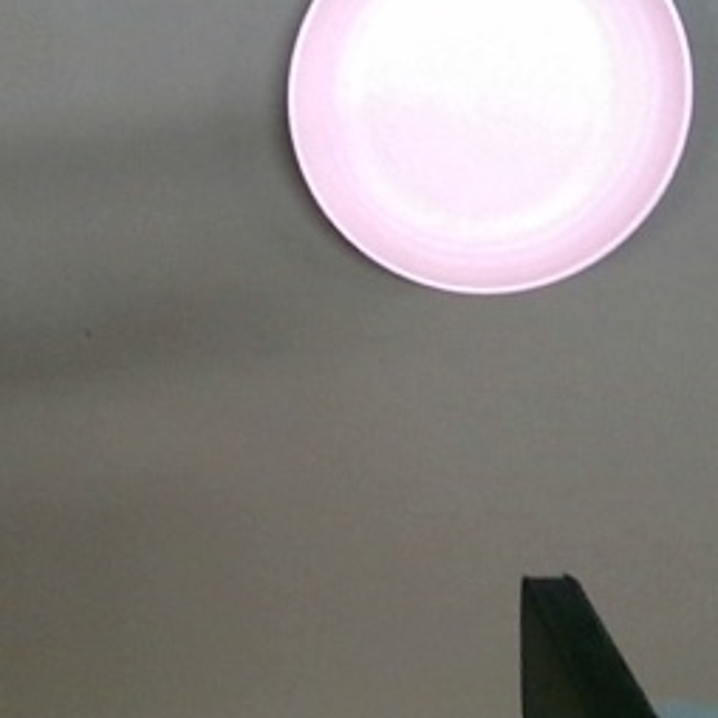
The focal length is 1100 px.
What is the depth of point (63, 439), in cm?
60.7
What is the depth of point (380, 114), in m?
0.559
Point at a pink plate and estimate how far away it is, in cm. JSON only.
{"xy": [487, 66], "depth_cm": 55.4}
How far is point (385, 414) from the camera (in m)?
0.596
